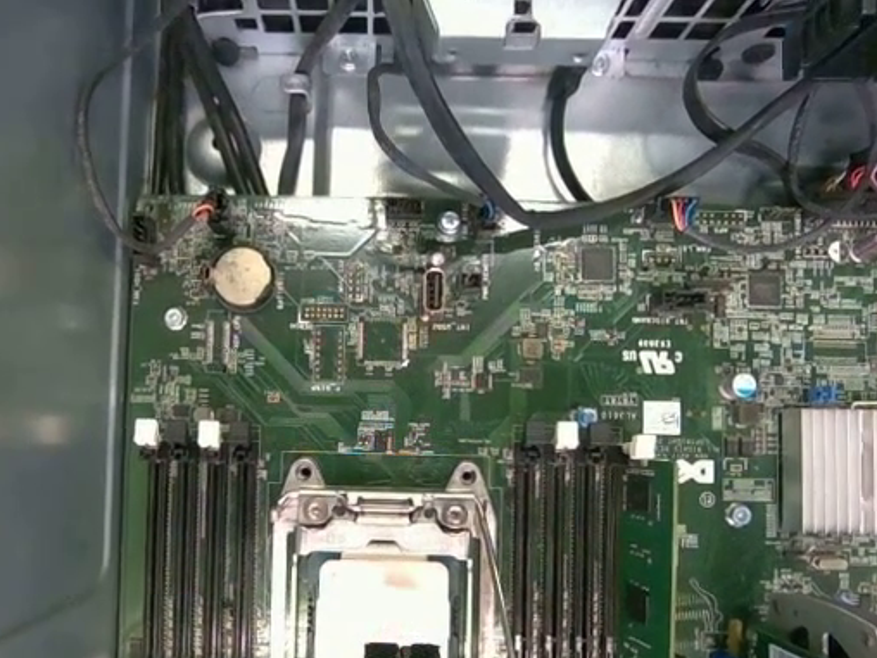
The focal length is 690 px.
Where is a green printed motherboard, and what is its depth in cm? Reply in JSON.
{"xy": [527, 453], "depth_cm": 22.5}
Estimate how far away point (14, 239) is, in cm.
17.0
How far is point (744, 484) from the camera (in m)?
0.233
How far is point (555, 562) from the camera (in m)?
0.230
